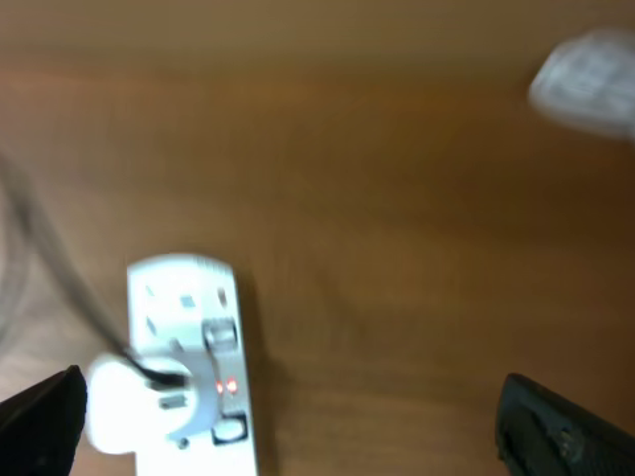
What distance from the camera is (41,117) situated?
1.074 ft

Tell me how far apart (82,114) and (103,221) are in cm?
9.7

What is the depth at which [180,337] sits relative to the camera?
259mm

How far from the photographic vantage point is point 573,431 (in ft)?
0.24

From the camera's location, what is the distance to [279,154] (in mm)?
331

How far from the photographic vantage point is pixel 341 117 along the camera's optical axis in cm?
34.6

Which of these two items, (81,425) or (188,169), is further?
(188,169)

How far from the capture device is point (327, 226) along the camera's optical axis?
1.032 feet

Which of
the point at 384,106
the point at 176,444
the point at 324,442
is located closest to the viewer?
the point at 176,444

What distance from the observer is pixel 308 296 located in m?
0.30

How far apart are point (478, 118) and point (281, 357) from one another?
0.803 feet

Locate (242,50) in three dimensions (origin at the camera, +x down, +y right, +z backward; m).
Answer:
(-0.148, -0.059, -0.335)

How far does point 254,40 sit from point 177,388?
0.25m

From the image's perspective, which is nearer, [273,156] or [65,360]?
[65,360]

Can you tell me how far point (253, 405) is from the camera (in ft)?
0.89

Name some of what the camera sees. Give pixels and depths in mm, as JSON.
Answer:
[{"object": "socket", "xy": [191, 304], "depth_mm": 266}]

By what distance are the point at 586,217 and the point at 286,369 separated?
0.25 meters

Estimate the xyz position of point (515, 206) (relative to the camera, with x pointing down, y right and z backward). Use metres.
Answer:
(-0.023, 0.148, -0.331)
